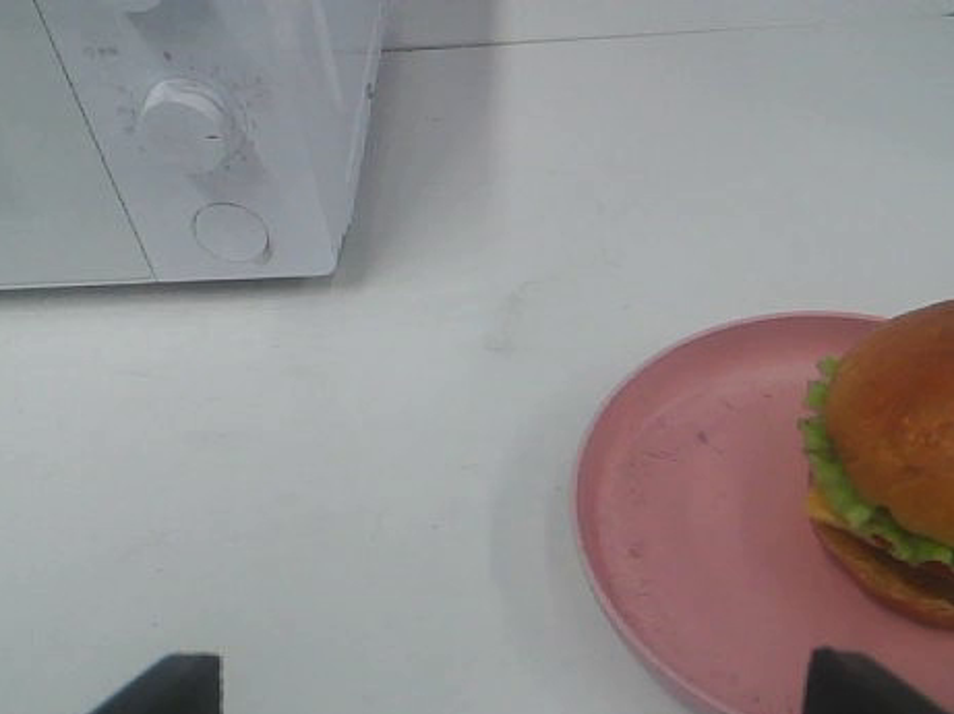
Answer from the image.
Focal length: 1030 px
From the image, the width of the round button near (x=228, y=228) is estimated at 3.5 centimetres.
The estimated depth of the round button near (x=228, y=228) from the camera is 49.7 centimetres.
